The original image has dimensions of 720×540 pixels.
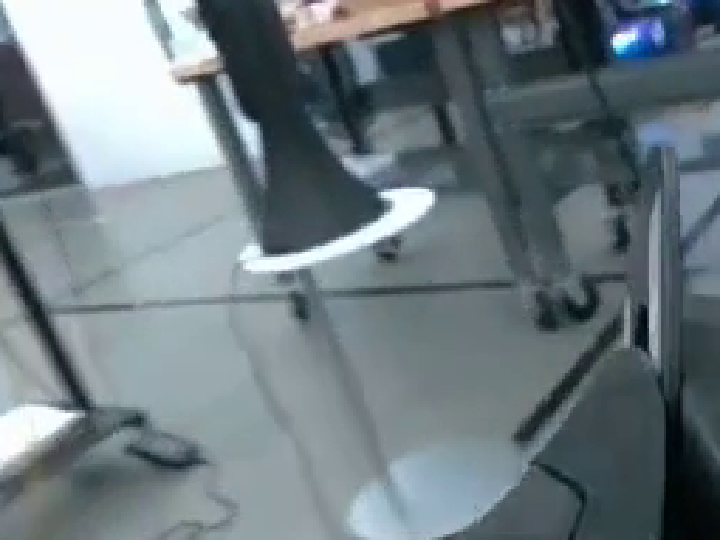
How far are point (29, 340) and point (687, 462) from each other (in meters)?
3.240

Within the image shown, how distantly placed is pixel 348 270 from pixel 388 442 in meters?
1.537

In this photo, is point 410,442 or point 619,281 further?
point 619,281

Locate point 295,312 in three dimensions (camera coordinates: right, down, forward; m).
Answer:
(-0.221, 0.157, 3.601)

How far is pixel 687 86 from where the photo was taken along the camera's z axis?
2049 millimetres

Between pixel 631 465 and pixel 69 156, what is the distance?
6232 millimetres

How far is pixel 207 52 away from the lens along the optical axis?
10.021ft

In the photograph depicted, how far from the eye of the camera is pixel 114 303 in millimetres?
4513

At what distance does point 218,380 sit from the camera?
10.468 ft

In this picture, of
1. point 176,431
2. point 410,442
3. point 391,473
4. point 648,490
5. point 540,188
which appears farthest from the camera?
point 176,431

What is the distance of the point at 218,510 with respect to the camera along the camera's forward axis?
2.346 metres

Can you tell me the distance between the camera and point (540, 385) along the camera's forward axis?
2320 mm

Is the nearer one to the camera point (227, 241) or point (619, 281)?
point (619, 281)

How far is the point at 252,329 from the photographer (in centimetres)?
359.2

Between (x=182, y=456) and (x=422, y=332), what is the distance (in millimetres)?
789

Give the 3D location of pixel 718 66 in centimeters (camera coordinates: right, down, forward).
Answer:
(81.7, -46.8, 197.0)

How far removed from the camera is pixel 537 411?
220.5 cm

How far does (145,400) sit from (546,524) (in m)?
3.291

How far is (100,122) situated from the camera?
6024mm

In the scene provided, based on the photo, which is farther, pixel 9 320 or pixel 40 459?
pixel 9 320

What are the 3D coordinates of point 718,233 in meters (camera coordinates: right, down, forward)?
(1.155, -0.116, 2.801)

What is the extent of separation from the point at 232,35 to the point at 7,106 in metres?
1.022

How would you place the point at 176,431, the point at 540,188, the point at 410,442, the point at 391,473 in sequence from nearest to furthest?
the point at 391,473
the point at 410,442
the point at 540,188
the point at 176,431
